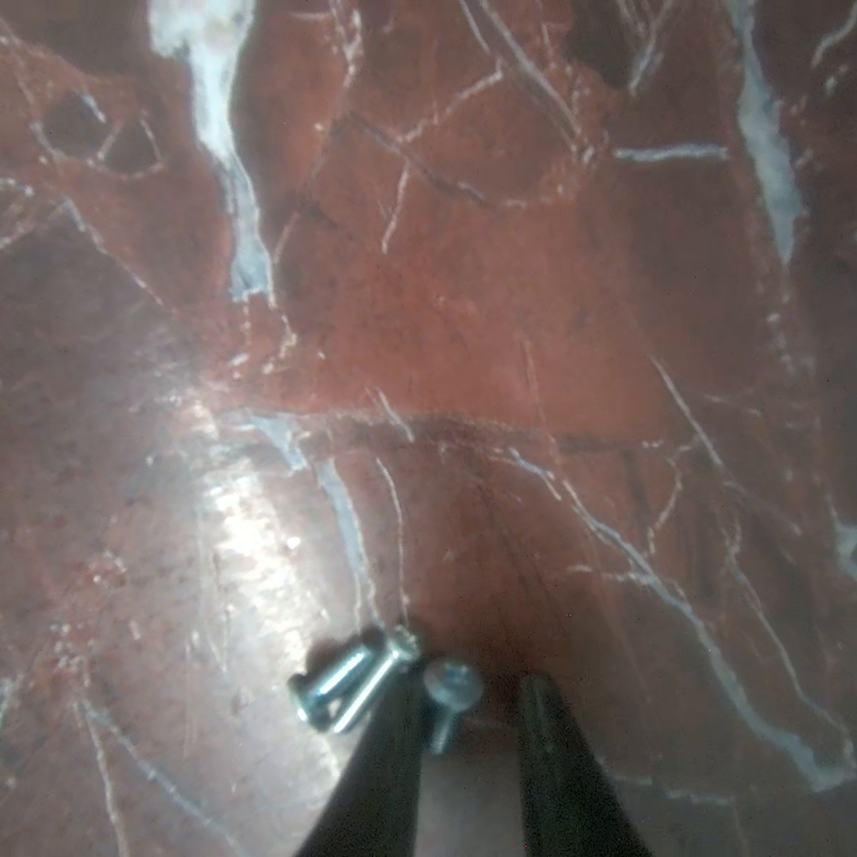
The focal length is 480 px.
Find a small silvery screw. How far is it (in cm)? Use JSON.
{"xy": [401, 653], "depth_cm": 9.5}
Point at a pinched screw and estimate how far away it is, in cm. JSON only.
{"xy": [315, 691], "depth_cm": 9.5}
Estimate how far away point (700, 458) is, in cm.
9.6
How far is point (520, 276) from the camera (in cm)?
9.5
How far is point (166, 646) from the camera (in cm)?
9.8
